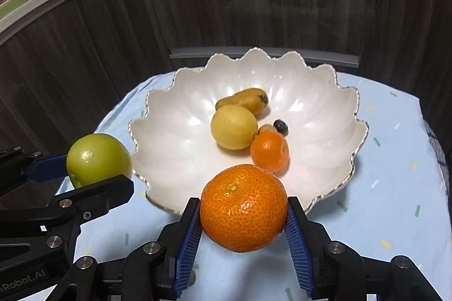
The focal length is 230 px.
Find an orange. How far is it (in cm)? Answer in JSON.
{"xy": [244, 201], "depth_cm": 9.8}
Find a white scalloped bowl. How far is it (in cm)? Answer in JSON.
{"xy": [176, 156], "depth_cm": 30.2}
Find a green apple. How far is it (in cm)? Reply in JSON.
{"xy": [98, 156], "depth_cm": 12.2}
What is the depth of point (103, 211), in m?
0.106
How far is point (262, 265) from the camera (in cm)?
20.6
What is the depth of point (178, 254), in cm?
7.5
